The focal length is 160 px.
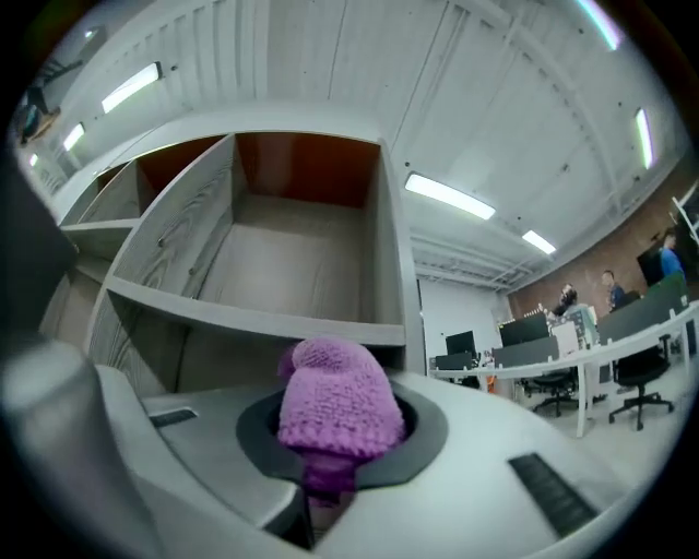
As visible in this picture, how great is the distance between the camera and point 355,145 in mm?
227

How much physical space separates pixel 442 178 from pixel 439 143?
462mm

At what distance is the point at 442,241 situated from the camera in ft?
8.740

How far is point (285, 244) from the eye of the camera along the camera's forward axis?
264mm

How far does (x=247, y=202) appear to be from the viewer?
294 millimetres

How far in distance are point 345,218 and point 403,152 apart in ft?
6.043

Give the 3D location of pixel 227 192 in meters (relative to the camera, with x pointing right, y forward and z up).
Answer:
(-0.216, 0.231, 0.149)

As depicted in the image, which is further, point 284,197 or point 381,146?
point 284,197

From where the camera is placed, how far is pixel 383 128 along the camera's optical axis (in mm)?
1294

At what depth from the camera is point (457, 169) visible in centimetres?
161.1

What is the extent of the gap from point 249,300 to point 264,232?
12.8 cm

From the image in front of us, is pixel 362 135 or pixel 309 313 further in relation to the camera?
pixel 362 135

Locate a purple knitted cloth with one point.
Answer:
(333, 403)

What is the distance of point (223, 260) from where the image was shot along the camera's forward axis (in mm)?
233

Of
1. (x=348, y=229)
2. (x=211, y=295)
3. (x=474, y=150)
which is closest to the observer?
(x=211, y=295)

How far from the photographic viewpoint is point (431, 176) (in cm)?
173.2

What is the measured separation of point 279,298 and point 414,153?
6.824ft

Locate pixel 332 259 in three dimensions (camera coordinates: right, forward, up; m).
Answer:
(-0.029, 0.264, 0.029)
